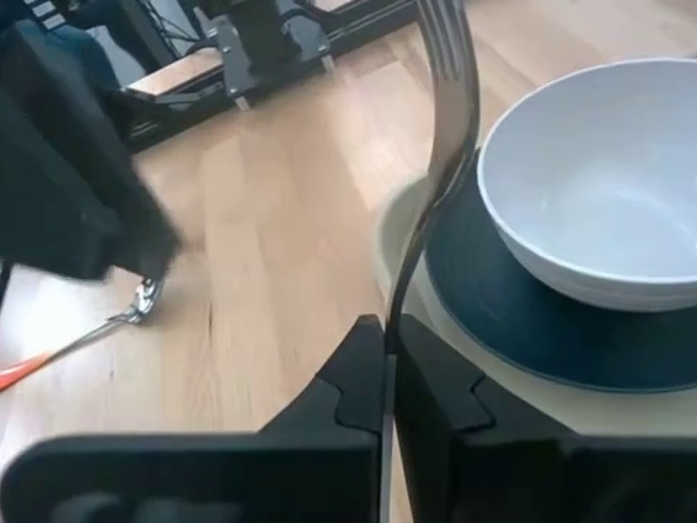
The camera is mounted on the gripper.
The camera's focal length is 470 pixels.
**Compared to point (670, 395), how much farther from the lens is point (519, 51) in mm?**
around 199 millimeters

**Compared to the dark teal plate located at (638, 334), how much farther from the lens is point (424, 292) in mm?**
around 75 millimeters

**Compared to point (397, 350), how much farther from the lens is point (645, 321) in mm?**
around 155 millimeters

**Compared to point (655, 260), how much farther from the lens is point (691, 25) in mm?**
around 129 millimeters

